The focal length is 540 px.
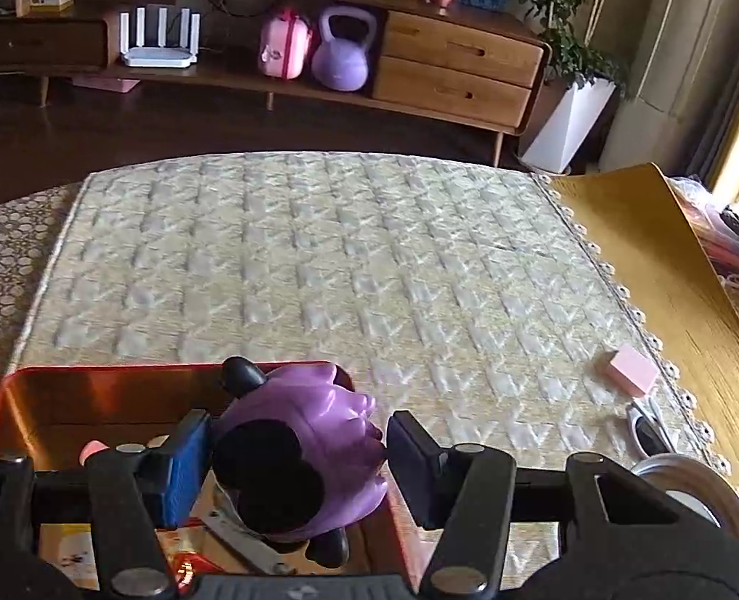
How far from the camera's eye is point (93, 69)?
1443 mm

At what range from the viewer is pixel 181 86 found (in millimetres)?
1790

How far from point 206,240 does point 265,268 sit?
0.057 meters

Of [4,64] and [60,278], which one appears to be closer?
[60,278]

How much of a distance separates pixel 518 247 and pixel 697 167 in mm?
1487

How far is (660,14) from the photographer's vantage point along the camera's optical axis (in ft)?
4.780

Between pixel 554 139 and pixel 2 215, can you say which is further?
pixel 554 139

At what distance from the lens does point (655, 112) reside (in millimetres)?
1599

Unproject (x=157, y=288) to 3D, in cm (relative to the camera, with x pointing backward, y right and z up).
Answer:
(-38.2, -15.7, 0.8)

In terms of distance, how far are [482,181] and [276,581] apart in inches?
23.68

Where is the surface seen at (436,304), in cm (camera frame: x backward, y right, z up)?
(-43.9, 5.4, -0.4)

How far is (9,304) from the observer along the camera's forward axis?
1.112ft

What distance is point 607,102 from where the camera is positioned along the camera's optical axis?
174.2cm

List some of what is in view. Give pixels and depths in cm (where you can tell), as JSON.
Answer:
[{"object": "open red box", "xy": [103, 382], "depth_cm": 25.1}, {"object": "golden mat", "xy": [669, 281], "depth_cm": 56.3}, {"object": "lid", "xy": [685, 484]}]

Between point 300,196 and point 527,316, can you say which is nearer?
point 527,316

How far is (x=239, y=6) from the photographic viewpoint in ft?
5.380

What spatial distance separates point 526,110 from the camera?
5.390 ft

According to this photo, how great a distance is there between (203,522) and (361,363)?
161 mm
